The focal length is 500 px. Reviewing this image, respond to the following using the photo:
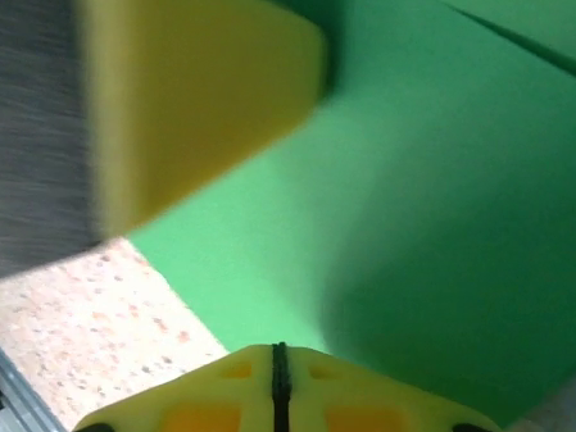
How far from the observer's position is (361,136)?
8.1cm

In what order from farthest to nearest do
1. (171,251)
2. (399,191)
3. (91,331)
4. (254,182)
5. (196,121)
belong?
(91,331) > (171,251) > (254,182) > (399,191) > (196,121)

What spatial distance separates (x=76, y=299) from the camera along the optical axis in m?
0.19

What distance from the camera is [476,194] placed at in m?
0.07

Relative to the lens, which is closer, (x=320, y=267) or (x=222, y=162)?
(x=222, y=162)

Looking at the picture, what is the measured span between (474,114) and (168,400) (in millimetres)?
57

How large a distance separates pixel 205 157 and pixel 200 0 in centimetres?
1.9

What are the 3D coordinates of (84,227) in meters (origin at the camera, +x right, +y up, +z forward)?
(-0.024, -0.001, 0.059)

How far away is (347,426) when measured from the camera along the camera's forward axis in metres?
0.07

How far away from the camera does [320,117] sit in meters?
0.09

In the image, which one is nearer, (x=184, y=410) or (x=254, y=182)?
(x=184, y=410)

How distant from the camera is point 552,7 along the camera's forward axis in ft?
0.19

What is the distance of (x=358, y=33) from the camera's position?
0.07 metres

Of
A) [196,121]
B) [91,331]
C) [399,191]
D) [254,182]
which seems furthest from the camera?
[91,331]

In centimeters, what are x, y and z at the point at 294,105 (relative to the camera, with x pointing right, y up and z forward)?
(0.1, 1.6, 7.4)

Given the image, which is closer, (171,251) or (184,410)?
(184,410)

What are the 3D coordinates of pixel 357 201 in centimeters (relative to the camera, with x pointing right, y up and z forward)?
(1.2, 0.3, 8.6)

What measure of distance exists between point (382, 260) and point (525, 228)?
0.03 meters

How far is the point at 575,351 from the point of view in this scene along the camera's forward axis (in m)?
0.07

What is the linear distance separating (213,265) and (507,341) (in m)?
0.07

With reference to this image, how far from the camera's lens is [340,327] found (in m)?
0.10

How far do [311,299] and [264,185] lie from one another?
0.081 feet

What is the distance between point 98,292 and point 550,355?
143mm
